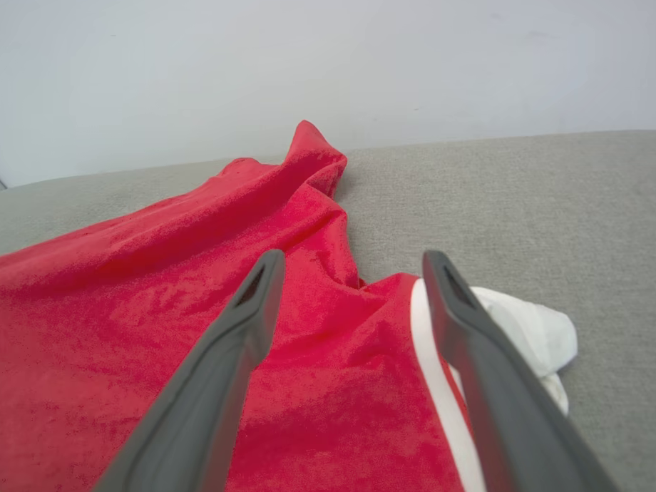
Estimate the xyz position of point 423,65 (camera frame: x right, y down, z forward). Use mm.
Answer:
(141, -268, 501)

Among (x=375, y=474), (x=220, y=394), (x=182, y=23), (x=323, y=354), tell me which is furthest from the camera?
(x=182, y=23)

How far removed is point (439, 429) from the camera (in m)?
0.152

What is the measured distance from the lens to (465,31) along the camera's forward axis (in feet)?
1.519

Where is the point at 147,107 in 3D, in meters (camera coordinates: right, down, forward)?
(-0.327, -0.253, 0.644)

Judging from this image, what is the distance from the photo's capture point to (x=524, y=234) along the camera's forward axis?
0.810 feet

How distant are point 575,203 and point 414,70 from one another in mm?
342

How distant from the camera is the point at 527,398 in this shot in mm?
62

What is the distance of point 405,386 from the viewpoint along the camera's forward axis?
167 millimetres

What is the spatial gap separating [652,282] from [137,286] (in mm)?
347

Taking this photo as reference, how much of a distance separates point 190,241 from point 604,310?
28.5cm

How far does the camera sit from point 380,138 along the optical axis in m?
0.588

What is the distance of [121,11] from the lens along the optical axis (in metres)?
0.543

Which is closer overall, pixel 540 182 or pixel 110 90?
pixel 540 182

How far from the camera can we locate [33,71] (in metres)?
0.646

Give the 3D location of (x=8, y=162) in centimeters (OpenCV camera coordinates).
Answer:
(-74.5, -19.4, 82.3)

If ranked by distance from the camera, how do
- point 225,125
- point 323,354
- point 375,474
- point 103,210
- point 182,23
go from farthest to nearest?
point 225,125, point 182,23, point 103,210, point 323,354, point 375,474

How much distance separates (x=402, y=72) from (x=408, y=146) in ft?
0.579

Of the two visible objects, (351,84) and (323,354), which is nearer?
(323,354)

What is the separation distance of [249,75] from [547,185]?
47.9cm

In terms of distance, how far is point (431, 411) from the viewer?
158 mm

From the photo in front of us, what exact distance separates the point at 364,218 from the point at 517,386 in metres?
0.237

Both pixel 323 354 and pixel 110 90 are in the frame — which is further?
pixel 110 90
